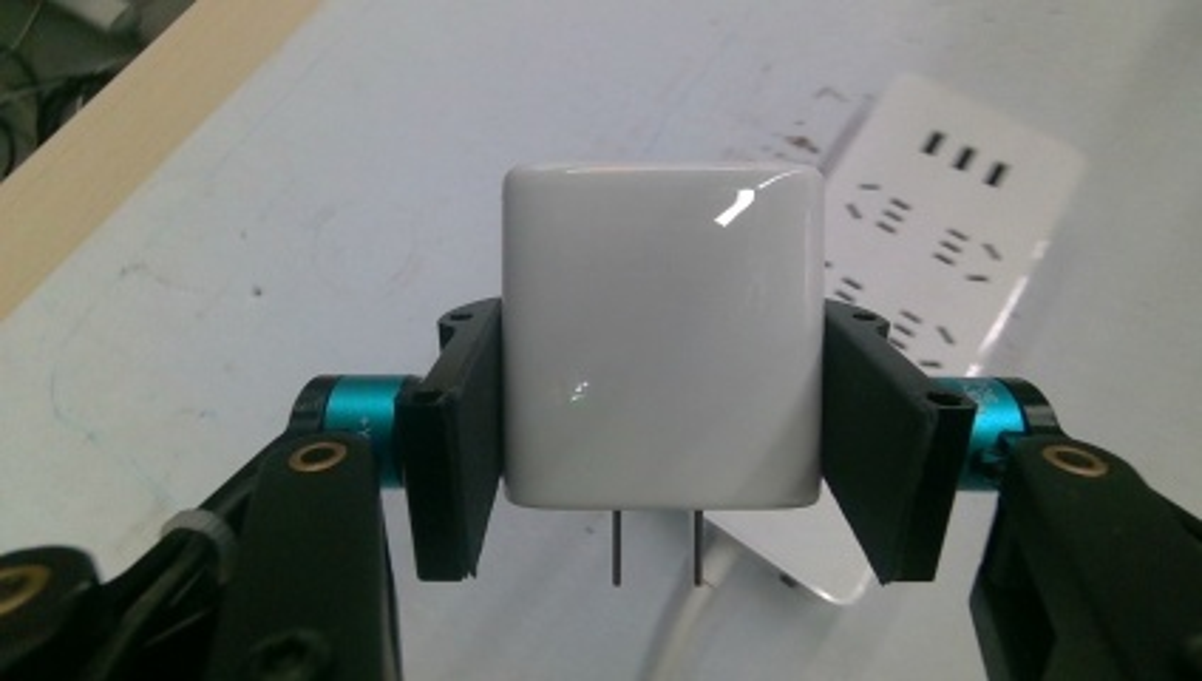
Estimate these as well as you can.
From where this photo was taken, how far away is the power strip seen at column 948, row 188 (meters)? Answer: 0.252
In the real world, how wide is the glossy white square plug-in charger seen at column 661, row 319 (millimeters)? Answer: 48
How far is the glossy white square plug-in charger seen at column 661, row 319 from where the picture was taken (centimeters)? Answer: 9.3
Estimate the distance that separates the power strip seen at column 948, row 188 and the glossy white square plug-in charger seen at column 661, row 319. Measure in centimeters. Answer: 21.6
